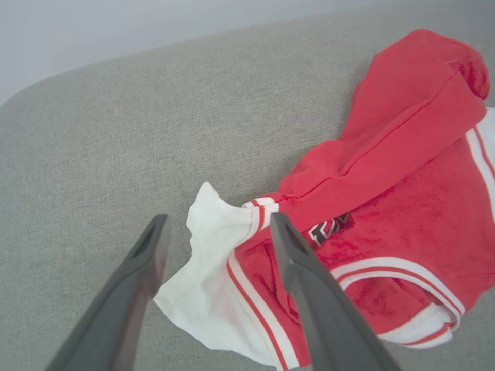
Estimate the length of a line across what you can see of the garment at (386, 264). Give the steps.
Physical size ≈ 17.5 cm
Opposite edges: (304, 155), (444, 341)
Apparent size = √((444 − 304)² + (341 − 155)²) = 233 px
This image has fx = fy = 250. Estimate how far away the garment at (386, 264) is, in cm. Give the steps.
Depth = focal length × physical size / apparent size = 250 × 17.5 / 233 = 18.8 cm
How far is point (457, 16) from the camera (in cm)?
32.3
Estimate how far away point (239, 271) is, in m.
0.193
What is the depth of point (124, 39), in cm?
50.4
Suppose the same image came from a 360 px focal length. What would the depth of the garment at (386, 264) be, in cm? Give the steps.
Depth = focal length × physical size / apparent size = 360 × 17.5 / 233 = 27.0 cm
